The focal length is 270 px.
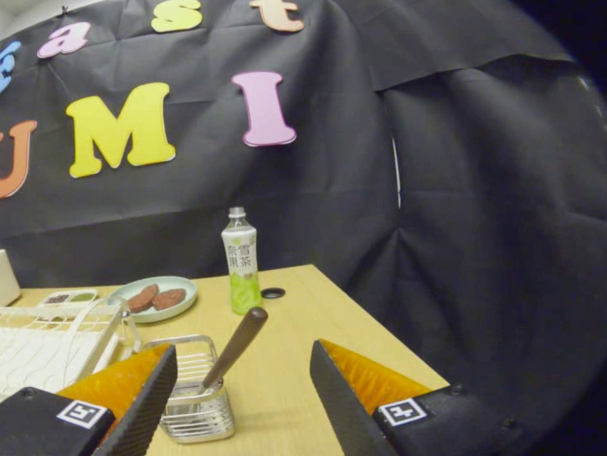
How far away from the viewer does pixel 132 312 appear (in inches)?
16.98

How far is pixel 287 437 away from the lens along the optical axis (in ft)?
0.602

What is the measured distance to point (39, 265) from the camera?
21.13 inches

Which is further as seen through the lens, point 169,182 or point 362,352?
point 169,182

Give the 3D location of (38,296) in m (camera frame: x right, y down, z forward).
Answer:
(-0.720, 0.215, 0.445)

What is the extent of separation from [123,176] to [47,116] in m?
0.412

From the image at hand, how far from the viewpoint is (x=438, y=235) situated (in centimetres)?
75.8

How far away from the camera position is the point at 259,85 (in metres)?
0.725

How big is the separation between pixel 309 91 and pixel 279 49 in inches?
8.54

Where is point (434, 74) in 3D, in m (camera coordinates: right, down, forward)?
(0.433, -0.525, 0.606)

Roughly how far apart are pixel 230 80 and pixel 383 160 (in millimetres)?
567

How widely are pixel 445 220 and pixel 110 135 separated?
40.62 inches

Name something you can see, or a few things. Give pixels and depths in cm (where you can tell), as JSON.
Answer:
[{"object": "small wire basket", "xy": [198, 401]}, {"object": "wooden table", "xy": [287, 434], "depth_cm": 18.8}, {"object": "white dish rack", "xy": [23, 343]}, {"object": "green-labelled drink bottle", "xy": [241, 260], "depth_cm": 44.5}, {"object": "spoon", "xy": [235, 349], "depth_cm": 15.6}, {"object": "small flat tray", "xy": [69, 298], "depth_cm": 44.8}]

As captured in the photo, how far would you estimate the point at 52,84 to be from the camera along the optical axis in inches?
18.07

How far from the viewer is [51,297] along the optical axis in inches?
17.36

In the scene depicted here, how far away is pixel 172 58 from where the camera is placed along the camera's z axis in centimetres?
62.3

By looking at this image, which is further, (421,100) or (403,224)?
(403,224)

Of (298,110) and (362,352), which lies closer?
(362,352)
